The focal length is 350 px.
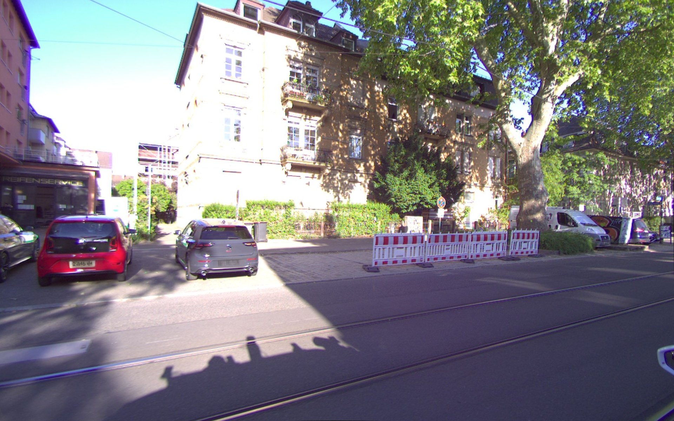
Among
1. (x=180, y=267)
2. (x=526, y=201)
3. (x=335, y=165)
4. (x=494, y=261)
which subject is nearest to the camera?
(x=180, y=267)

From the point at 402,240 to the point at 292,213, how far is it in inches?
392

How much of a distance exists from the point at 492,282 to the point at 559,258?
8.17 meters

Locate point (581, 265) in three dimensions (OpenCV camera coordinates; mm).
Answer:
(8084, 1698, 11546)

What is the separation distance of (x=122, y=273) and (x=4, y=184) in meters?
26.6

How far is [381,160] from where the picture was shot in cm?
2595

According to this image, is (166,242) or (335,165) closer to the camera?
(166,242)

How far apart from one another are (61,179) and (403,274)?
28.1 metres

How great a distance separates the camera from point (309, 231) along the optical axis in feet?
67.4

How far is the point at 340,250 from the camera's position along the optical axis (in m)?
15.1

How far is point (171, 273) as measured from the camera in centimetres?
907

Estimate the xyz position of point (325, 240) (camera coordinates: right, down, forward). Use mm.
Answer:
(-736, 1438, 18617)

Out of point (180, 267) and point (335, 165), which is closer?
point (180, 267)

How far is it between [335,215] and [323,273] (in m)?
11.9

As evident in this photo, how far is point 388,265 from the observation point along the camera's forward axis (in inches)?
442

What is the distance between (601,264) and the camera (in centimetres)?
1202

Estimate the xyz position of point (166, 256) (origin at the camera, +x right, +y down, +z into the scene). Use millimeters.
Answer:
(-5643, 1383, 11271)

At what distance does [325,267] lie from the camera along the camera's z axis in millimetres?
10597

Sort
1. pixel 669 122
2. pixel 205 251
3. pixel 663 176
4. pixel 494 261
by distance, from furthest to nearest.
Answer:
1. pixel 663 176
2. pixel 669 122
3. pixel 494 261
4. pixel 205 251

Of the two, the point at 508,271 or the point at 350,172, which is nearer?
the point at 508,271

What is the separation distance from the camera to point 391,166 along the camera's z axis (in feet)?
78.6

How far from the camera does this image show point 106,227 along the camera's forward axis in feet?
26.2

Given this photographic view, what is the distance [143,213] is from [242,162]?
267 inches
